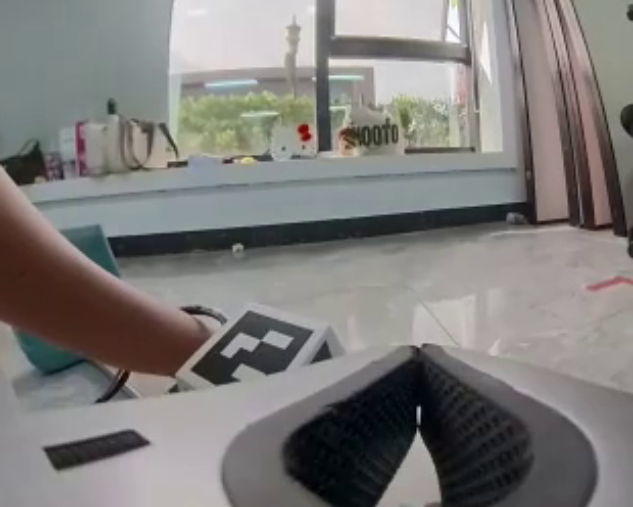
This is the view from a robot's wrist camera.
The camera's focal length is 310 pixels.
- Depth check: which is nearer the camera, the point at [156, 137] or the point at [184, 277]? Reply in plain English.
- Of the point at [156, 137] and the point at [184, 277], the shallower in depth is the point at [184, 277].
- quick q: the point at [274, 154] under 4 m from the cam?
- yes
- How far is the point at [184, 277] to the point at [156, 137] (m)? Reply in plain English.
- Taking depth into account, the point at [184, 277] and the point at [156, 137] are 0.83 m apart.
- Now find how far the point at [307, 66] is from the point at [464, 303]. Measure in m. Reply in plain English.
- The point at [307, 66] lies at a distance from the point at [464, 303] of about 1.58 m.
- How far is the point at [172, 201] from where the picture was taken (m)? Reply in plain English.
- The camera sees the point at [172, 201] at a depth of 1.51 m.
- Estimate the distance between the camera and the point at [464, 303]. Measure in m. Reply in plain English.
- The distance between the camera and the point at [464, 303] comes out to 0.64 m.
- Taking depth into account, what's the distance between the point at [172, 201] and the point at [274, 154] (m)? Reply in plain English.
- The straight-line distance between the point at [172, 201] and the point at [274, 154] is 0.55 m.
